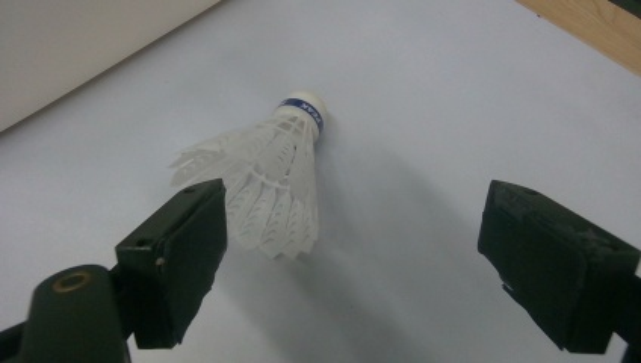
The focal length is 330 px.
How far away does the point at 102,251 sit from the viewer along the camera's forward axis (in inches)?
5.90

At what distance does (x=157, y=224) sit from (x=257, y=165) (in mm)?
95

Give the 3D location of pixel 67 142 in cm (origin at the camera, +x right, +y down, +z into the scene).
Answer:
(-13.1, -2.0, 16.9)

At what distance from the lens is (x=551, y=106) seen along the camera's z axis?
20.5 cm

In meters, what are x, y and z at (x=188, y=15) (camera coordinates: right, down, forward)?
(-0.078, -0.097, 0.192)

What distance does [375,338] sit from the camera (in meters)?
0.146

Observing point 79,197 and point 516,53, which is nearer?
point 79,197

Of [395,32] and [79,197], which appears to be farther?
[395,32]

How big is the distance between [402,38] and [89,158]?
19.8 cm

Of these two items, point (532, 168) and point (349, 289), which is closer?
point (349, 289)

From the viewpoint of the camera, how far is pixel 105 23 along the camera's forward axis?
0.157 metres

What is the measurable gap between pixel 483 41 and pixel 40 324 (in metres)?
0.258

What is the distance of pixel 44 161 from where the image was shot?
0.164m

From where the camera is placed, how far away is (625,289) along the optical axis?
6.1cm

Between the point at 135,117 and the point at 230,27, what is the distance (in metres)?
0.082

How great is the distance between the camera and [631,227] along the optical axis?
178mm

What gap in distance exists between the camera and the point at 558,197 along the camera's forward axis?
181 millimetres
